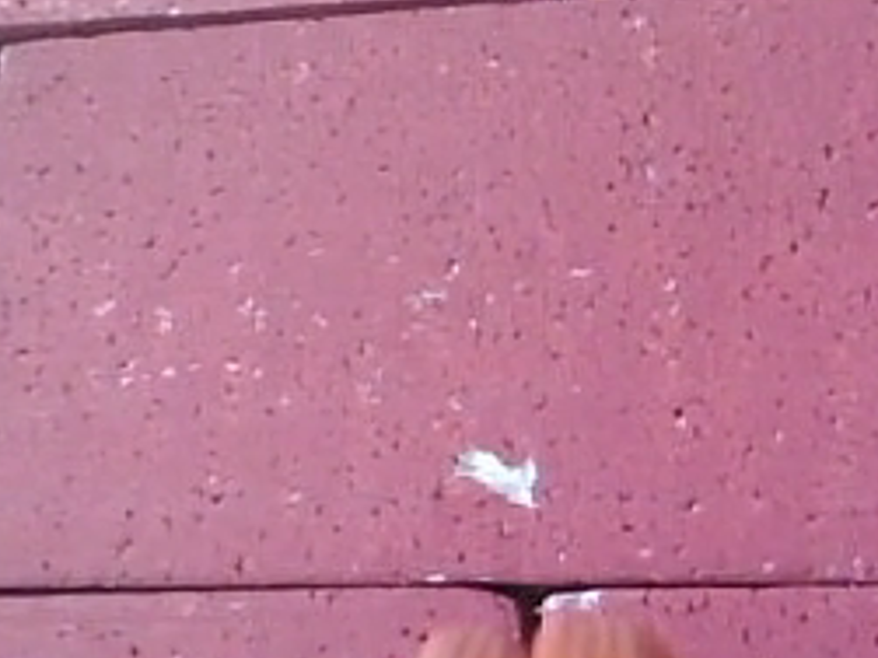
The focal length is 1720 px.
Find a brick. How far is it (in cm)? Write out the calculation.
Position in the image: (781, 264)
Edges: (550, 6), (554, 580)
Span in the image = √((554 - 550)² + (580 - 6)²) = 574 px
True span ≈ 11.5 cm
Depth = focal length · true span / span in the image = 1720 · 11.5 / 574 = 34.5 cm
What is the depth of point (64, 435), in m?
0.344
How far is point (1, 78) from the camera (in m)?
0.373
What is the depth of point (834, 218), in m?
0.320
